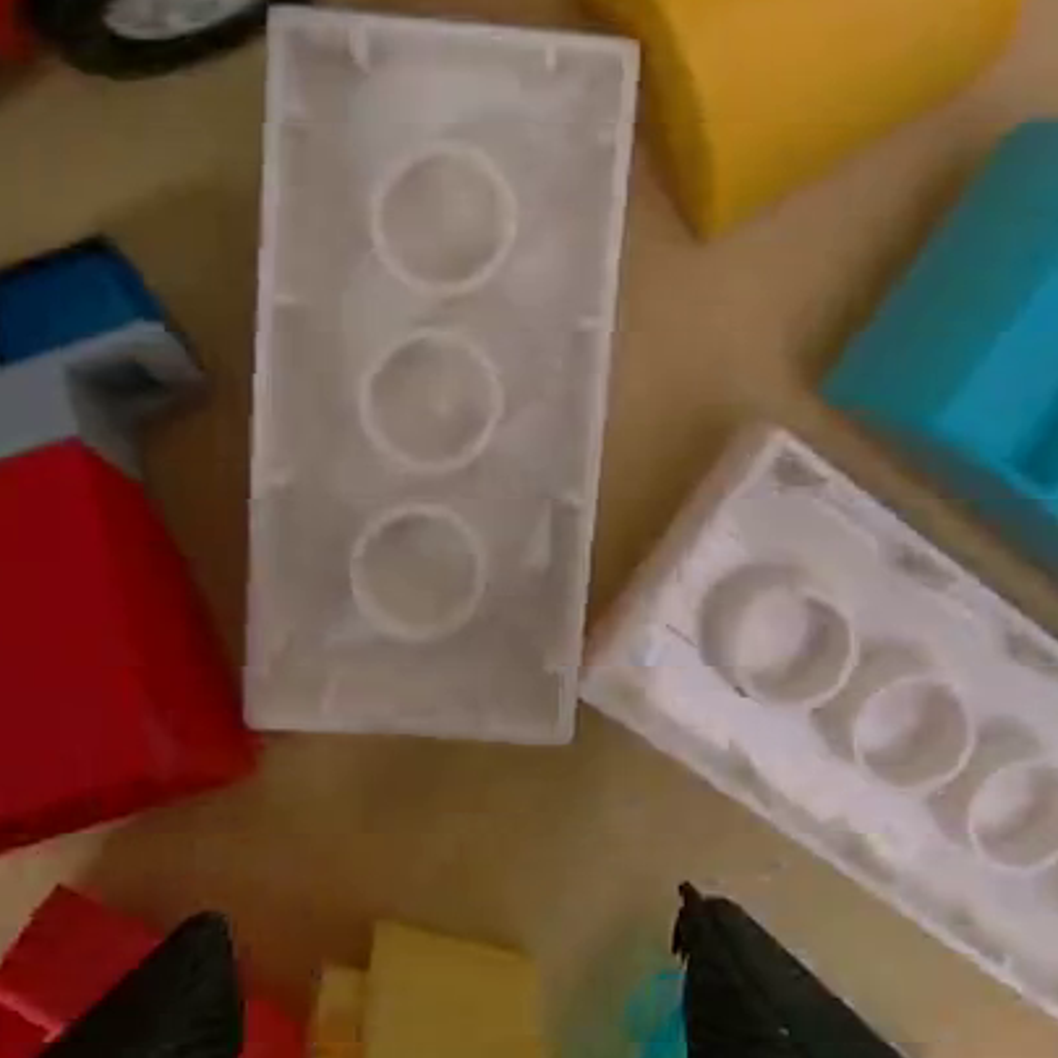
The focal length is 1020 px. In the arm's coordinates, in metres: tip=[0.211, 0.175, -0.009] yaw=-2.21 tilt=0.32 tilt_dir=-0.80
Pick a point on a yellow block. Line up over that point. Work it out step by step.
Yellow block: at (453, 1033)
Where the gripper would land: (453, 868)
Error right in the image ≈ -0.001 m
Error up in the image ≈ -0.010 m
Image right, in the arm's axes = (cos(yaw), sin(yaw)) = (cos(-2.21), sin(-2.21)) = (-0.597, -0.803)
Image up, in the arm's axes = (-sin(yaw), cos(yaw)) = (0.803, -0.597)
Move = error right × image right + error up × image up = -0.001 × (-0.597, -0.803) + (-0.010) × (0.803, -0.597) = (-0.007, 0.007) m
Goal = tip + move = (0.211, 0.175) + (-0.007, 0.007) = (0.204, 0.182) m
Length of the move = √((-0.007)² + 0.007²) = 0.010 m
Lined up already (within 0.02 m)? 0.010 < 0.02, so yes
